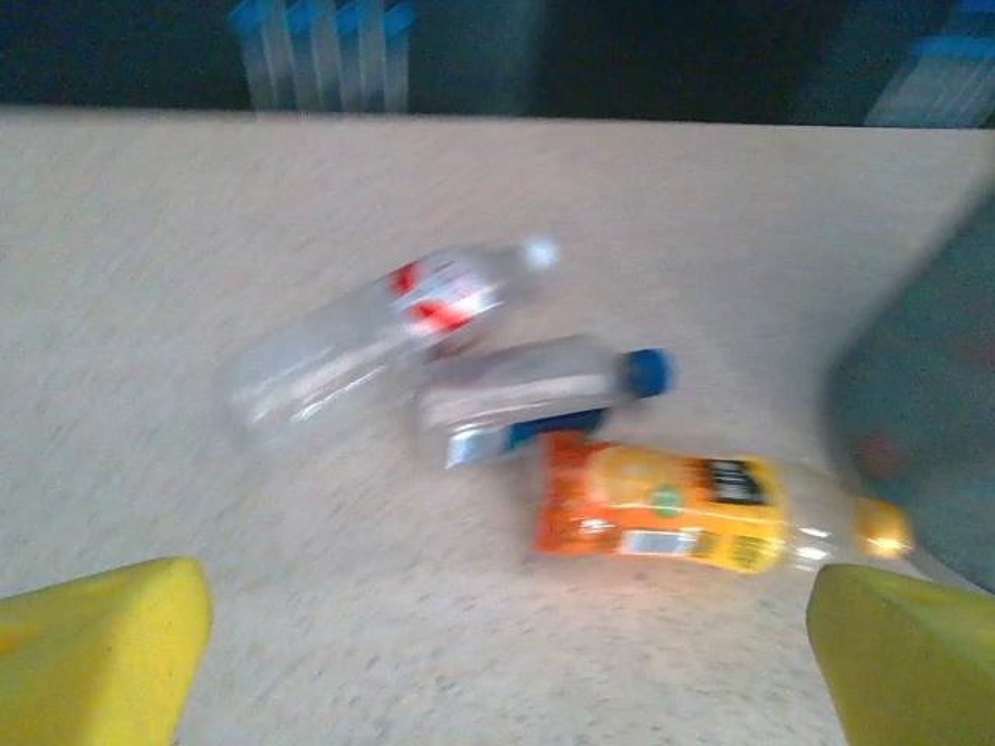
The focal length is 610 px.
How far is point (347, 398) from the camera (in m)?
0.34
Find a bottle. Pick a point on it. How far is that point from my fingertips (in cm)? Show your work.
Where the fingertips would meet: at (505, 594), depth: about 9.3 cm
Bottle: at (482, 404), depth: about 33.1 cm
Forward = object depth - fingertip depth = 33.1 - 9.3 = 23.8 cm
Right of the fingertips: about -0.9 cm
Down from the fingertips: about -1.6 cm
Distance = sqrt(forward^2 + right^2 + down^2) = sqrt(23.8^2 + (-0.9)^2 + (-1.6)^2) = 23.9 cm
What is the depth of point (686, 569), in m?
0.34
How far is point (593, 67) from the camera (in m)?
0.53
